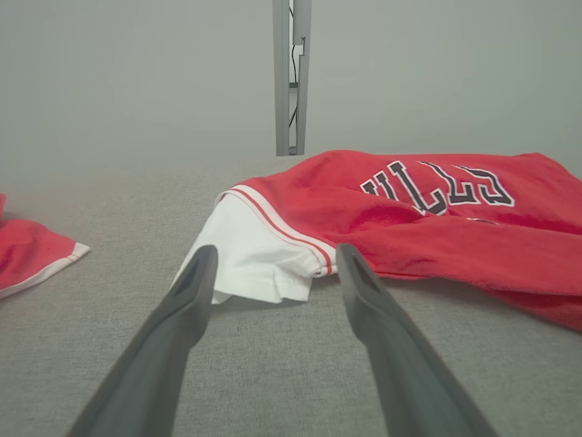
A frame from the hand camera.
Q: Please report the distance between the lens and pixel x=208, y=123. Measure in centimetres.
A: 67.7 cm
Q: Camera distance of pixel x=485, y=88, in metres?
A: 0.694 m
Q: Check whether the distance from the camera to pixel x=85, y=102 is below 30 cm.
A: No
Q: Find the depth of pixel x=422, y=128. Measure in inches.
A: 29.0 in
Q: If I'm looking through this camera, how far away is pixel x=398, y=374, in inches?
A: 2.4 in
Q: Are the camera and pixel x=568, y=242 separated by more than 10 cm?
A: Yes
